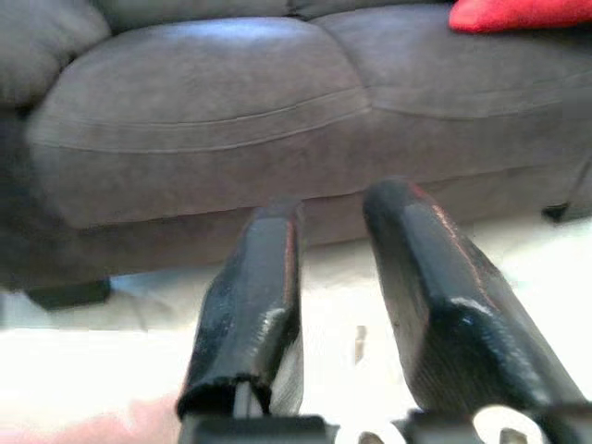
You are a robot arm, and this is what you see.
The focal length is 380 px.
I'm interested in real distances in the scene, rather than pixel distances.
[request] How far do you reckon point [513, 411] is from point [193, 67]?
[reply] Approx. 60.3 cm.
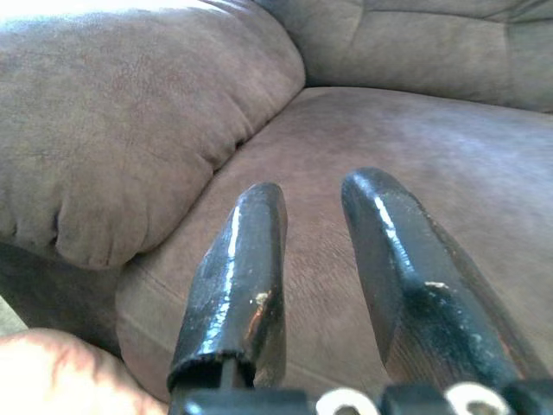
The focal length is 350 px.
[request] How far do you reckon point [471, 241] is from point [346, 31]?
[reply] Approx. 44.3 cm.
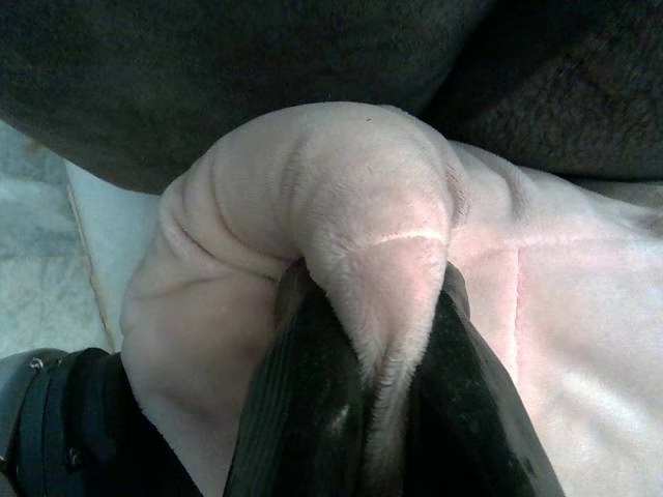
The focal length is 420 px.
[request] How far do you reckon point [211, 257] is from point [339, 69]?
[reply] Approx. 8.2 cm.
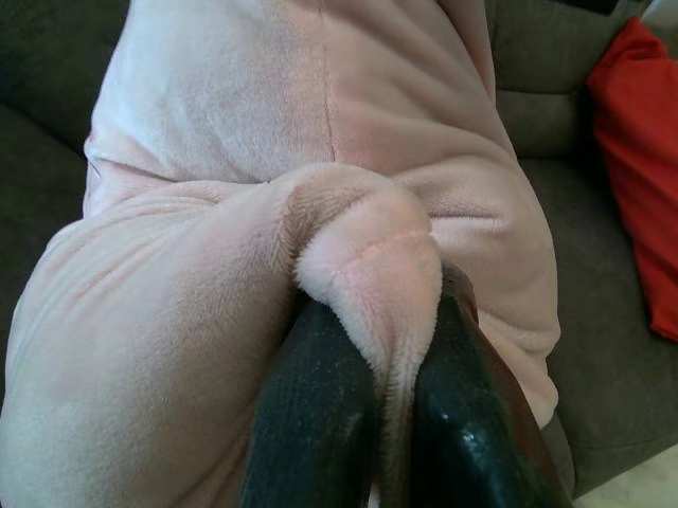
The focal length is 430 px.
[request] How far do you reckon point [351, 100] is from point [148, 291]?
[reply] Approx. 6.9 cm.
